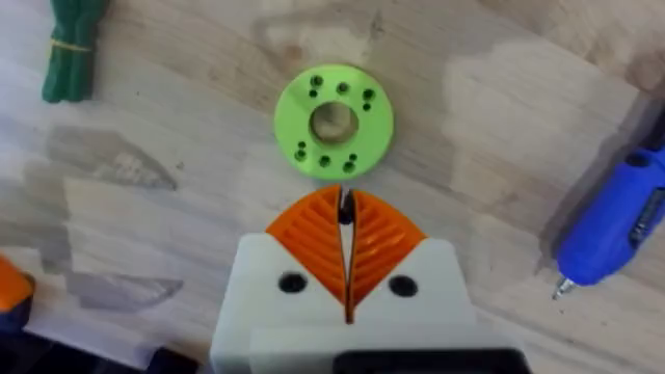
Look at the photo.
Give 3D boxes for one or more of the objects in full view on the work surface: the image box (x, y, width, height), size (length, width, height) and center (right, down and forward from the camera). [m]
1. green ring: [274, 64, 120, 116]; [0.086, 0.084, 0.021]; [0.002, -0.049, 0.290] m

